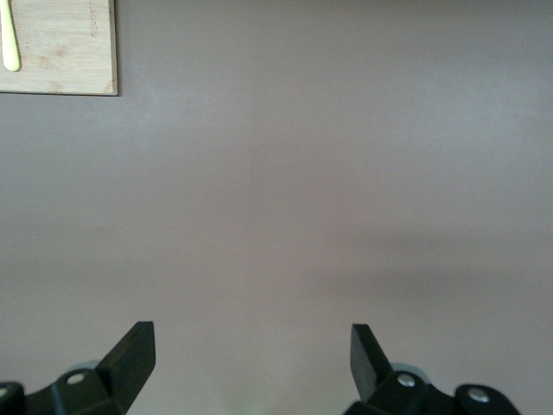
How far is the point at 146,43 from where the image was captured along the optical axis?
21.53 inches

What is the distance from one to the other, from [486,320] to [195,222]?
579 millimetres

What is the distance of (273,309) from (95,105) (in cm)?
47.7

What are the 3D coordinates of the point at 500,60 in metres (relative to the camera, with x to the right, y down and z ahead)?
(0.370, -0.248, 0.552)

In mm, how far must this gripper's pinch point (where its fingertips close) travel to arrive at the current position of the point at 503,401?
102

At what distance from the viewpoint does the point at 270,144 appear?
1.890ft

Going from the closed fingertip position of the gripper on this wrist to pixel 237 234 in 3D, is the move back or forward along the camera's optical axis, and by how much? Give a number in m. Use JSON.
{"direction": "forward", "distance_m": 0.440}

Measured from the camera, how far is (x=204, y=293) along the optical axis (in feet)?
2.049

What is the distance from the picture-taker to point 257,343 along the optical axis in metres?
0.642

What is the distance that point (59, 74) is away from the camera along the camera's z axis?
0.545m

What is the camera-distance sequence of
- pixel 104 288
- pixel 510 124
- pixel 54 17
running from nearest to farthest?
pixel 54 17, pixel 510 124, pixel 104 288

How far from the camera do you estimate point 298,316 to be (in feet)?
2.074

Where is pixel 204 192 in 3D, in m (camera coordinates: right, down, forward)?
(-0.131, -0.029, 0.591)

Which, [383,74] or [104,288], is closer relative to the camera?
[383,74]

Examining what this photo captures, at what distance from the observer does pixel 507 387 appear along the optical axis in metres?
0.658

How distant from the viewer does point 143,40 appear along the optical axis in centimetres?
54.6

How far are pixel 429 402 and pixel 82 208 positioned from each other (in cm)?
63.9

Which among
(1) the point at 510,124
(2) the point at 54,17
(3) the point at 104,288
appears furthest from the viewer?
(3) the point at 104,288

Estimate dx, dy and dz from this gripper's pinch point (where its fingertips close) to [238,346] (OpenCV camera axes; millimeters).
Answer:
(-68, 206, 480)

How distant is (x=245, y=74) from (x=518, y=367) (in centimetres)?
75.6

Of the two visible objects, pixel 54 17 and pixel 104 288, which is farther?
pixel 104 288

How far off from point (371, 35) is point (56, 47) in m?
0.513

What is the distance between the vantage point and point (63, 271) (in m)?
0.617

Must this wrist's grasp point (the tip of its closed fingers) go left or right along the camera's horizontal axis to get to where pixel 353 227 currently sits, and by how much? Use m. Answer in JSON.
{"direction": "right", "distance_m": 0.146}

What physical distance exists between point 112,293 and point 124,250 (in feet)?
0.294

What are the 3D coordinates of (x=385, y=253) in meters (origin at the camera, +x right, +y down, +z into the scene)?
(0.196, 0.082, 0.610)
